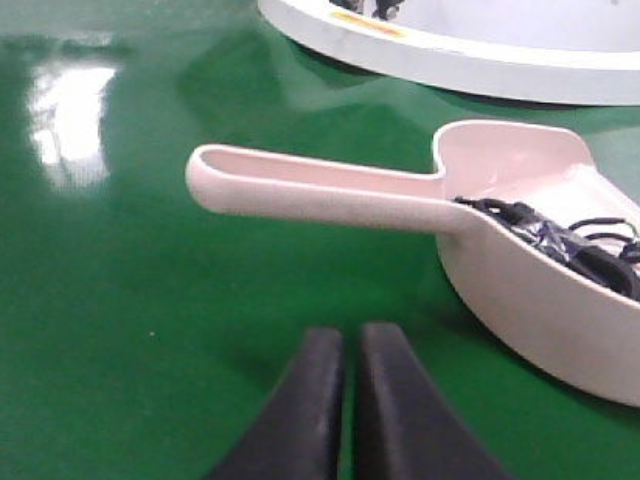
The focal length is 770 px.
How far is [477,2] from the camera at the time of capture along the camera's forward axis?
111.7 centimetres

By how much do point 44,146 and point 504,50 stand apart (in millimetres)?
358

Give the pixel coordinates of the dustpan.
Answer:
(605, 274)

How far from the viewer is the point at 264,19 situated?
0.776m

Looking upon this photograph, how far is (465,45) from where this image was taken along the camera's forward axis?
618 millimetres

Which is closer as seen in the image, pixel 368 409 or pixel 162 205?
pixel 368 409

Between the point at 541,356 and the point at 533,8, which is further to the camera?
the point at 533,8

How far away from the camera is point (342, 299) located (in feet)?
1.257

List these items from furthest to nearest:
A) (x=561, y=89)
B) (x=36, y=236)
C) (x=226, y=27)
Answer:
1. (x=226, y=27)
2. (x=561, y=89)
3. (x=36, y=236)

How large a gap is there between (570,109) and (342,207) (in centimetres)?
36.1

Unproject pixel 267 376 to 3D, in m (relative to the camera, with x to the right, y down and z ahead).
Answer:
(-0.022, 0.058, 0.334)

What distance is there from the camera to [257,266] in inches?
15.83

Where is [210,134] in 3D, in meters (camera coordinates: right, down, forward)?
(-0.078, -0.074, 0.541)

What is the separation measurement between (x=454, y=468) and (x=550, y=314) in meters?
0.248

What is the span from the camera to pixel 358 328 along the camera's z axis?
1.196ft

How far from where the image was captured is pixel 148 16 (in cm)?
76.7

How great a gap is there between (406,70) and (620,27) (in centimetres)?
58.2

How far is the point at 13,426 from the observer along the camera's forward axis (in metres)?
0.306
